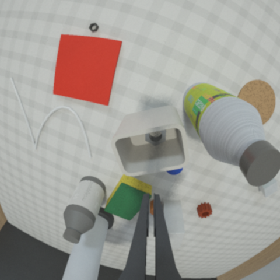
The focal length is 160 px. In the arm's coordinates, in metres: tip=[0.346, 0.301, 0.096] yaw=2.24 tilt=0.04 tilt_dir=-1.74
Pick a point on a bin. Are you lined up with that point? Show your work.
Bin: pixel (145, 153)
Spot straight below the gripper: (154, 129)
Error right in the picture ≈ -0.012 m
Error up in the picture ≈ -0.034 m
Picture right, in the arm's axes = (cos(yaw), sin(yaw)) = (cos(2.24), sin(2.24)) = (-0.620, 0.784)
Picture up, in the arm's axes = (-sin(yaw), cos(yaw)) = (-0.784, -0.620)
Move = error right × picture right + error up × picture up = -0.012 × (-0.620, 0.784) + (-0.034) × (-0.784, -0.620) = (0.034, 0.012) m
Goal = tip + move = (0.346, 0.301) + (0.034, 0.012) = (0.380, 0.313) m
Distance to move = √(0.034² + 0.012²) = 0.036 m
Lined up (within 0.02 m)? 0.036 ≥ 0.02, so no
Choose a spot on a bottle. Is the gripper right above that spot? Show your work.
Bottle: pixel (232, 132)
Spot straight below the gripper: (154, 129)
Error right in the picture ≈ 0.061 m
Error up in the picture ≈ 0.054 m
Picture right, in the arm's axes = (cos(yaw), sin(yaw)) = (cos(2.24), sin(2.24)) = (-0.620, 0.784)
Picture up, in the arm's axes = (-sin(yaw), cos(yaw)) = (-0.784, -0.620)
Move = error right × picture right + error up × picture up = 0.061 × (-0.620, 0.784) + 0.054 × (-0.784, -0.620) = (-0.080, 0.014) m
Goal = tip + move = (0.346, 0.301) + (-0.080, 0.014) = (0.266, 0.315) m
Distance to move = √((-0.080)² + 0.014²) = 0.081 m
Lined up (within 0.02 m)? 0.081 ≥ 0.02, so no
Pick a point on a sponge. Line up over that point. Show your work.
Sponge: pixel (127, 197)
Spot straight below the gripper: (154, 129)
Error right in the picture ≈ -0.049 m
Error up in the picture ≈ -0.136 m
Picture right, in the arm's axes = (cos(yaw), sin(yaw)) = (cos(2.24), sin(2.24)) = (-0.620, 0.784)
Picture up, in the arm's axes = (-sin(yaw), cos(yaw)) = (-0.784, -0.620)
Move = error right × picture right + error up × picture up = -0.049 × (-0.620, 0.784) + (-0.136) × (-0.784, -0.620) = (0.137, 0.046) m
Goal = tip + move = (0.346, 0.301) + (0.137, 0.046) = (0.483, 0.347) m
Distance to move = √(0.137² + 0.046²) = 0.145 m
Lined up already (within 0.02 m)? 0.145 ≥ 0.02, so no
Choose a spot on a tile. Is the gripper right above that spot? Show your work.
Tile: pixel (86, 68)
Spot straight below the gripper: (154, 129)
Error right in the picture ≈ -0.103 m
Error up in the picture ≈ 0.098 m
Picture right, in the arm's axes = (cos(yaw), sin(yaw)) = (cos(2.24), sin(2.24)) = (-0.620, 0.784)
Picture up, in the arm's axes = (-sin(yaw), cos(yaw)) = (-0.784, -0.620)
Move = error right × picture right + error up × picture up = -0.103 × (-0.620, 0.784) + 0.098 × (-0.784, -0.620) = (-0.013, -0.142) m
Goal = tip + move = (0.346, 0.301) + (-0.013, -0.142) = (0.333, 0.159) m
Distance to move = √((-0.013)² + (-0.142)²) = 0.143 m
Lined up (within 0.02 m)? 0.143 ≥ 0.02, so no
